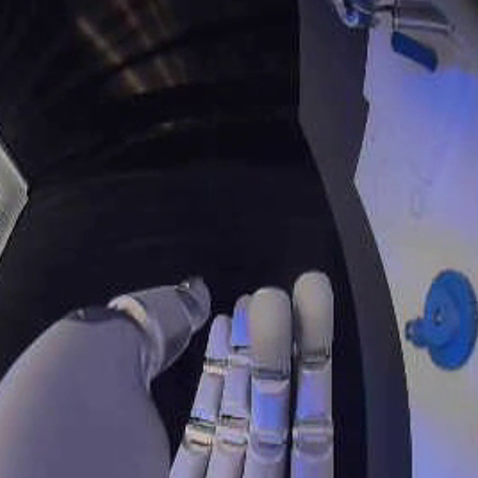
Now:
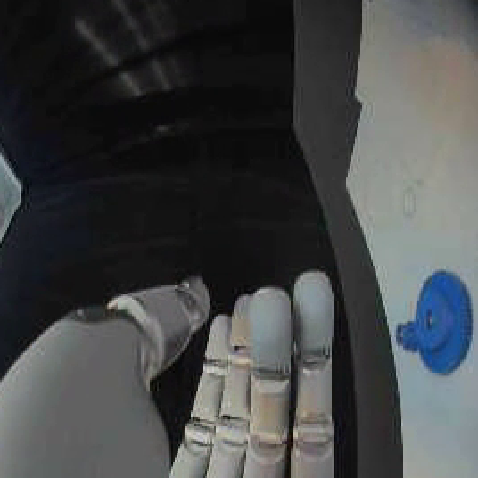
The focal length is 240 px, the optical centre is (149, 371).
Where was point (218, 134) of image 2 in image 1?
[223, 131]
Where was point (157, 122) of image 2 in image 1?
[161, 119]
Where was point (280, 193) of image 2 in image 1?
[286, 190]
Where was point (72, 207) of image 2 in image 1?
[77, 206]
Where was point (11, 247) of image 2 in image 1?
[17, 246]
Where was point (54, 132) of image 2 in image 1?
[58, 131]
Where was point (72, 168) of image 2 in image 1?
[76, 166]
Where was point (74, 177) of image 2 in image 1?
[78, 175]
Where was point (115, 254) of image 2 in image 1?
[121, 252]
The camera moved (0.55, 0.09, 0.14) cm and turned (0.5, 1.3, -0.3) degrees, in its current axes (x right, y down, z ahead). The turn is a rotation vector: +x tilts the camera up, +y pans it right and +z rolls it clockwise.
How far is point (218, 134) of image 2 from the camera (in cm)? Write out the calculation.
Same point in image 1: (223, 131)
Lens distortion: too large to triangulate
Estimated depth ≈ 84.1 cm
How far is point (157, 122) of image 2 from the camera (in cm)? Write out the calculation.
Same point in image 1: (161, 119)
Lens distortion: small
Without the rotation = (161, 119) rotated by (-0.5, -1.3, 0.3) degrees = (157, 124)
Disparity in y = 124 − 122 = 2 px, too small to triangulate
Estimated depth ≈ 90.7 cm
